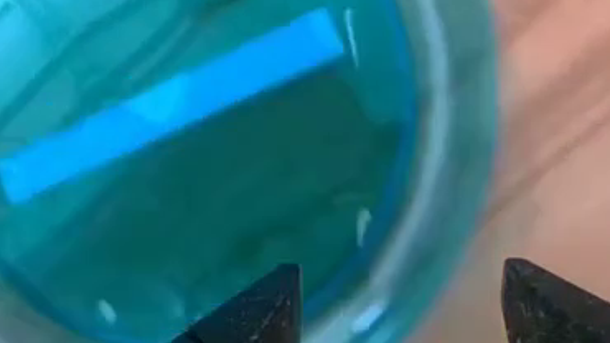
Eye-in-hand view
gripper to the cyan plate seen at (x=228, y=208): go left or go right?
left
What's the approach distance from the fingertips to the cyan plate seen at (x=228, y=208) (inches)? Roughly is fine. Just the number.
1
